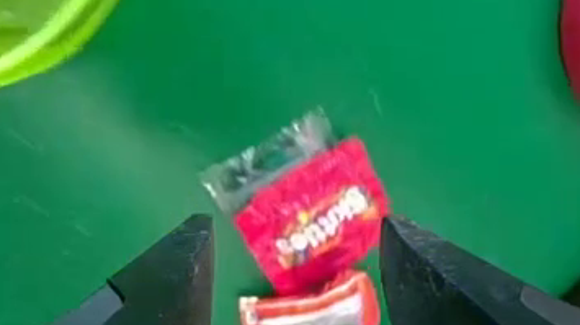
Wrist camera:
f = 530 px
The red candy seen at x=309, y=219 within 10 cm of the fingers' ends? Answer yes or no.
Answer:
no
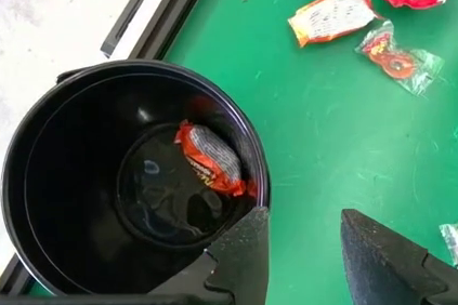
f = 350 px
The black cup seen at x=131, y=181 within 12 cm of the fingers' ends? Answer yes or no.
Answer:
no
